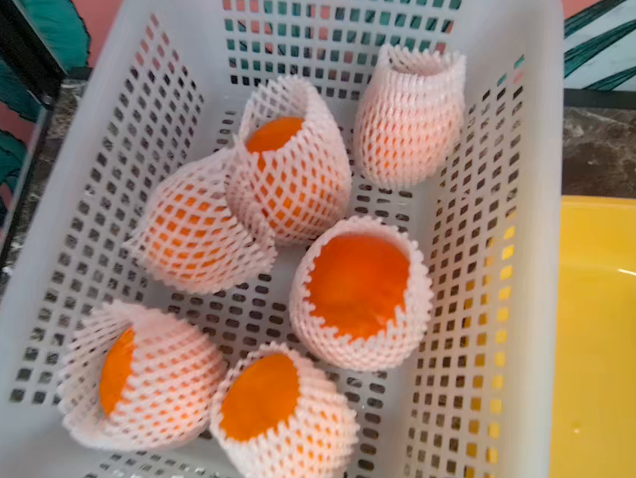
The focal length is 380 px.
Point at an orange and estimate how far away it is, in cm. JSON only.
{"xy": [358, 285], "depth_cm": 19.7}
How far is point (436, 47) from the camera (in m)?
0.265
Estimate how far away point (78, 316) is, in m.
0.232
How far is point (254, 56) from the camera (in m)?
0.305
